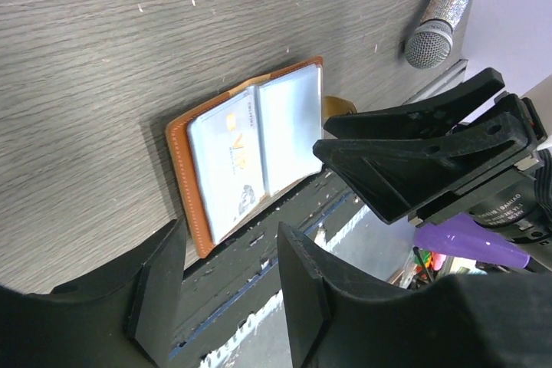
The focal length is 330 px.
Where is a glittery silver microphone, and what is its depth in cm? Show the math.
Location: (428, 45)
Edges: (421, 22), (452, 38)
Span in pixels = sqrt((452 - 421)**2 + (38 - 22)**2) = 35 px
Physical span ~ 4.0 cm
Depth = focal length * physical span / span in pixels = 330 * 4.0 / 35 = 37.7 cm
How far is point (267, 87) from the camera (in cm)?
23.2
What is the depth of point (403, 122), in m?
0.253
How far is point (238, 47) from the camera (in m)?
0.220
